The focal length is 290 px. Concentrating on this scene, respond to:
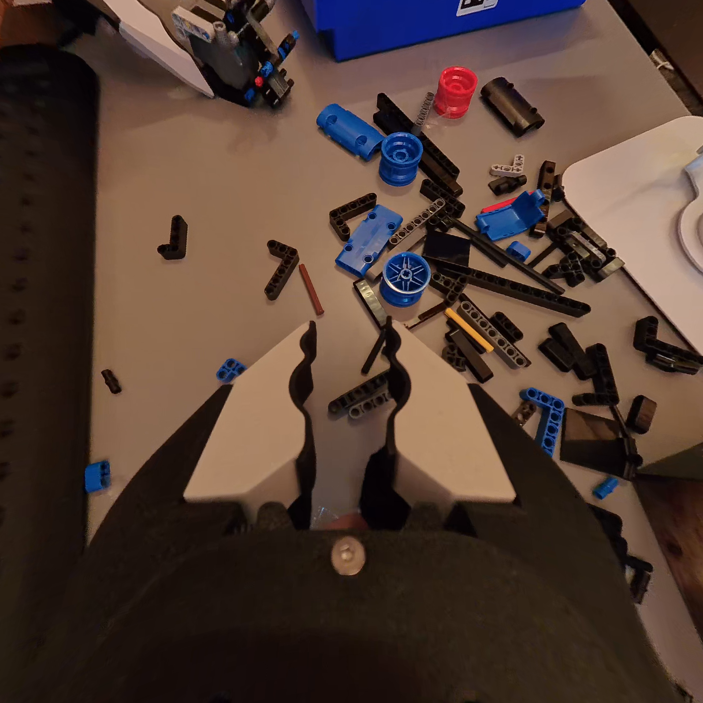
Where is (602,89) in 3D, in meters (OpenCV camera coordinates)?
(0.226, -0.235, 0.265)

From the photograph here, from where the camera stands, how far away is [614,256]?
0.207 metres

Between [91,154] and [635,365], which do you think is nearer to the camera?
[635,365]

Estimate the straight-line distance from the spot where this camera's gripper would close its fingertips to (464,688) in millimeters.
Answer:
130

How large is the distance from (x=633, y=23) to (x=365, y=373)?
1.512ft

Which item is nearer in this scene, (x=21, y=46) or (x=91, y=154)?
(x=91, y=154)

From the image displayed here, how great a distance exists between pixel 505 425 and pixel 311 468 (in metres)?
0.053

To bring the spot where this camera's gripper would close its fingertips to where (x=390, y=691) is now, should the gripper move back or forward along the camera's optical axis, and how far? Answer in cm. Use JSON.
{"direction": "back", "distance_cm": 11.6}

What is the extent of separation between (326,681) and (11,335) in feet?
0.787

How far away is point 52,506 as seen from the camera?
150 mm

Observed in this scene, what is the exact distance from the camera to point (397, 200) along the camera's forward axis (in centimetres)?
22.8

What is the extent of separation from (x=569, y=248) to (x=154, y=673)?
27.6cm

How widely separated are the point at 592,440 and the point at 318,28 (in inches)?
14.27

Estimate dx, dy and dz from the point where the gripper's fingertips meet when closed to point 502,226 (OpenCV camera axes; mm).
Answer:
(111, -78, 67)

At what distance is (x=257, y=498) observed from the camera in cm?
6.3

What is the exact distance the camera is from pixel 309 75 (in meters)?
0.265

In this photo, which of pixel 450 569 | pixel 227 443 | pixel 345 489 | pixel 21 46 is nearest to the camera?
pixel 450 569

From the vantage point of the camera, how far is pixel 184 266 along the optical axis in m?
0.209

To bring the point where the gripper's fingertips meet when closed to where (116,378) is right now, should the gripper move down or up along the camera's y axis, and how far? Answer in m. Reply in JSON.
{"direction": "down", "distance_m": 0.032}

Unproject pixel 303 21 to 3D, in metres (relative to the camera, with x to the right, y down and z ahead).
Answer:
(-0.047, -0.320, 0.285)

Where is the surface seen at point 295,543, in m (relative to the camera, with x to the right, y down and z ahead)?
(-0.010, 0.033, 0.051)

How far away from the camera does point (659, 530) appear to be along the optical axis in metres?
0.161

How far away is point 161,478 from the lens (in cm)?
6.5

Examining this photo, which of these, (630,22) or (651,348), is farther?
(630,22)

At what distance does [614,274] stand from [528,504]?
0.232 m

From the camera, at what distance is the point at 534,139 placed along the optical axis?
0.247 metres

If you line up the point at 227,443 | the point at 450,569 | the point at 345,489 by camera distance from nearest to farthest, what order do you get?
1. the point at 450,569
2. the point at 227,443
3. the point at 345,489
